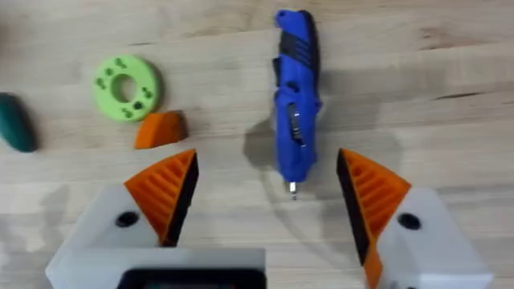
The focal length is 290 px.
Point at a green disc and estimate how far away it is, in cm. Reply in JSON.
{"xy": [124, 67], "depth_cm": 38.6}
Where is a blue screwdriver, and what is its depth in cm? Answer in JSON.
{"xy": [297, 61], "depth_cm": 33.7}
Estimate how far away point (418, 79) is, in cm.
35.9
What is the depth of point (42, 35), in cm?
41.0
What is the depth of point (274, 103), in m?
0.382
